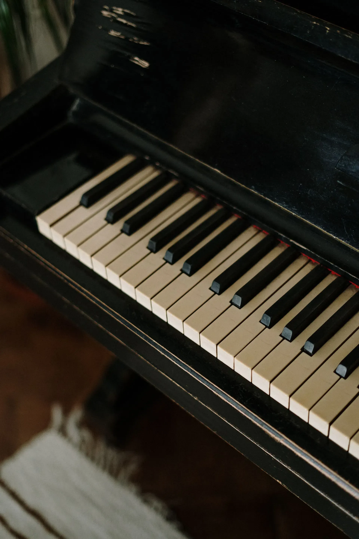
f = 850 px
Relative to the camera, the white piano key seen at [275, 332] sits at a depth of 851 mm.
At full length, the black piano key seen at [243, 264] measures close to 87 mm.
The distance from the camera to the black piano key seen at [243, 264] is 903 mm.
